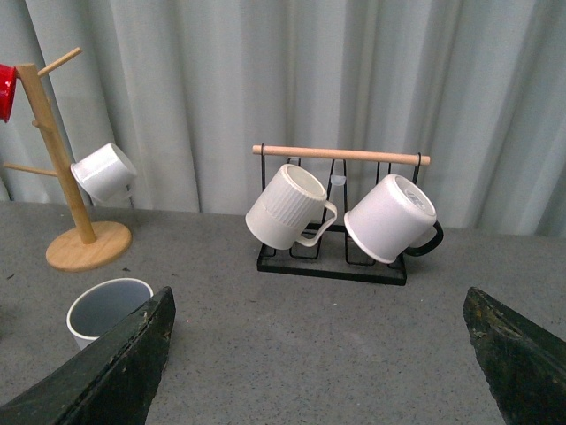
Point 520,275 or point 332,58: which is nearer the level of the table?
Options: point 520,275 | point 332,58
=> point 520,275
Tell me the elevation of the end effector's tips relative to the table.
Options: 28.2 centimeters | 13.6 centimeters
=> 28.2 centimeters
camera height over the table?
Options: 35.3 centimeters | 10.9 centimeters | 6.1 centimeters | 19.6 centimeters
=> 35.3 centimeters
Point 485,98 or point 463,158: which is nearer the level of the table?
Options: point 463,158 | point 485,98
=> point 463,158
